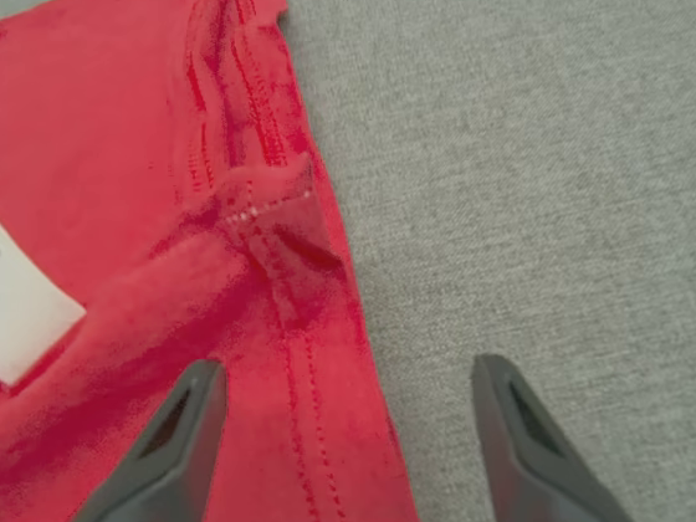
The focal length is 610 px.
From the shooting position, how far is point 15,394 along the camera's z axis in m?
0.130

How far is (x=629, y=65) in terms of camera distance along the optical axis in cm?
17.3

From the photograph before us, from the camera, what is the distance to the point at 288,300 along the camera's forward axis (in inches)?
5.17

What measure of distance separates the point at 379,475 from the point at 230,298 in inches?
1.84

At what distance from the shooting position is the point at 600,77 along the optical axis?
0.565 ft

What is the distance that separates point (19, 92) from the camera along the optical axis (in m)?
0.228

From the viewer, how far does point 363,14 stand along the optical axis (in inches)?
8.60

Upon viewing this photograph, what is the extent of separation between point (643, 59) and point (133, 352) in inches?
5.97

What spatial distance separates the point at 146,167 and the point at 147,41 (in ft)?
0.222

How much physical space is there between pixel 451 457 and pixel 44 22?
245 mm

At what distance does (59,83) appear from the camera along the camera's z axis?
22.6 cm

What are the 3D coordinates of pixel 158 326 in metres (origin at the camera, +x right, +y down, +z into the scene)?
(-0.039, 0.014, 0.124)

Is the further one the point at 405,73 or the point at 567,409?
the point at 405,73

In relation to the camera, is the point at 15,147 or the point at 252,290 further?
the point at 15,147

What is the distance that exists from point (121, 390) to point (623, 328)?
0.349 ft

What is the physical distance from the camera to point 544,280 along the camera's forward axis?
0.453 ft

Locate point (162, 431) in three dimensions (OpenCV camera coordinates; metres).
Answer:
(-0.027, 0.025, 0.088)

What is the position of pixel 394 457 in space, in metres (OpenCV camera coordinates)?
(0.009, 0.038, 0.115)

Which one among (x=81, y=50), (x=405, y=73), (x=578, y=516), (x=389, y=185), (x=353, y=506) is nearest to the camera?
(x=578, y=516)

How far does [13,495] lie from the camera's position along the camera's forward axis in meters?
0.125

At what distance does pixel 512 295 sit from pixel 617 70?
0.254 feet

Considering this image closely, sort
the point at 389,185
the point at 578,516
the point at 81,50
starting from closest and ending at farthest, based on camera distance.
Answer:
1. the point at 578,516
2. the point at 389,185
3. the point at 81,50

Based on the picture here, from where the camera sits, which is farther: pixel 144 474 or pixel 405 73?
pixel 405 73
